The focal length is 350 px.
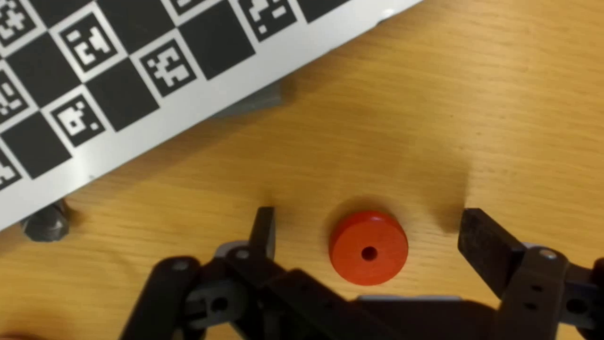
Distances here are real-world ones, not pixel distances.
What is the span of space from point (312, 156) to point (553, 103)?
106 mm

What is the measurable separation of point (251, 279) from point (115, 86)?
0.279 ft

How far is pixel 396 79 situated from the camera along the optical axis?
0.145 m

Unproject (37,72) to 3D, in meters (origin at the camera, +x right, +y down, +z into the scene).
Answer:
(-0.095, -0.036, 0.124)

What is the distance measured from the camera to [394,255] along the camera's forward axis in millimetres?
162

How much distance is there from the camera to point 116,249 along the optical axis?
0.168 metres

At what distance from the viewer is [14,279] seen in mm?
173

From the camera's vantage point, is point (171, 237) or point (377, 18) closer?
point (377, 18)

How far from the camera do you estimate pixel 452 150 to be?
15.5 cm

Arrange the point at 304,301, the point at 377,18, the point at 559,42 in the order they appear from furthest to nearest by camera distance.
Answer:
the point at 559,42, the point at 377,18, the point at 304,301

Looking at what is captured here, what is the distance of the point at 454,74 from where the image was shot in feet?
0.473

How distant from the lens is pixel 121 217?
6.42 inches

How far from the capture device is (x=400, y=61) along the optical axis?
0.142 meters

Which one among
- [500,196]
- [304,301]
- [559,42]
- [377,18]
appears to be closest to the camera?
[304,301]

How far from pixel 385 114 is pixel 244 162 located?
6.6cm

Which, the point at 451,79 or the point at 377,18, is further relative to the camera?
the point at 451,79

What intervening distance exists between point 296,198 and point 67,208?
10.7cm

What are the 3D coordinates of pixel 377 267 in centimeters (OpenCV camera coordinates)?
(3.5, 4.5, 16.4)

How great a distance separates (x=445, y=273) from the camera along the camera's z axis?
177 mm

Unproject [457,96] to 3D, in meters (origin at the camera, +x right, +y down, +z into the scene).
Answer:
(0.065, -0.032, 0.147)

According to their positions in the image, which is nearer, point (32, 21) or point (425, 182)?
point (32, 21)

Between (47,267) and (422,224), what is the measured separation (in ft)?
0.606

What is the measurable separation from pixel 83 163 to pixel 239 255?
7.3cm
